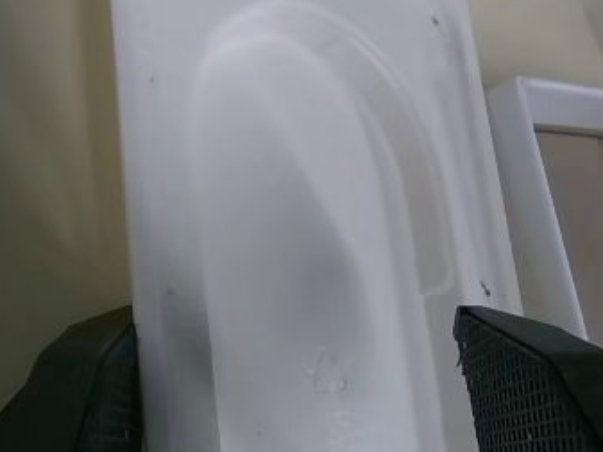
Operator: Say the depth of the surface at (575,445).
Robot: roughly 7 centimeters
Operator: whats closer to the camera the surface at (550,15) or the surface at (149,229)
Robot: the surface at (149,229)
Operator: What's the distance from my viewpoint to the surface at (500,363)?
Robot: roughly 9 centimeters
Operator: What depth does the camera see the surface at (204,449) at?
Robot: roughly 9 centimeters
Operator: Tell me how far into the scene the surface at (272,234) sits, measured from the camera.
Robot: roughly 12 centimeters
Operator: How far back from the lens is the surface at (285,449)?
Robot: roughly 11 centimeters
